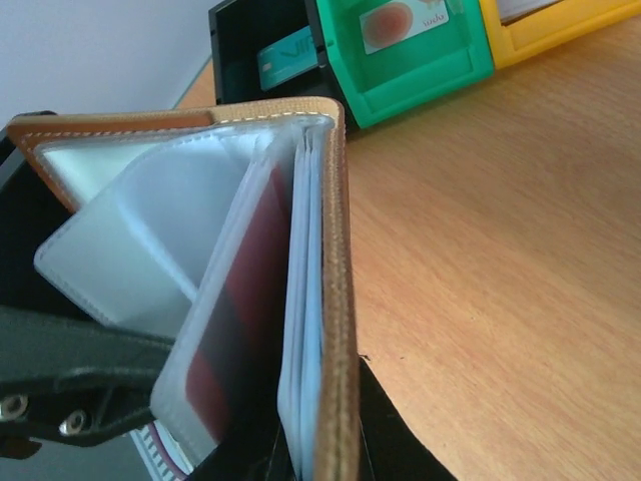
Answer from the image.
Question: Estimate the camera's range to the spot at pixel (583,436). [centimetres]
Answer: The camera is 26.1 cm from the spot at pixel (583,436).

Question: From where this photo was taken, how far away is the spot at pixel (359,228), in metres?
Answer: 0.370 m from the camera.

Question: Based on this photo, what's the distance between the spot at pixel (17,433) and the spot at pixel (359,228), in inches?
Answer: 11.6 in

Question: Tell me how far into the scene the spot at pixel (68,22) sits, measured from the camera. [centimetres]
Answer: The camera is 47.0 cm from the spot at pixel (68,22).

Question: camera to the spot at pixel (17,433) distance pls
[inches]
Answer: Estimated at 4.3 in.

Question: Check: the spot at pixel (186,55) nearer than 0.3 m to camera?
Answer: Nope

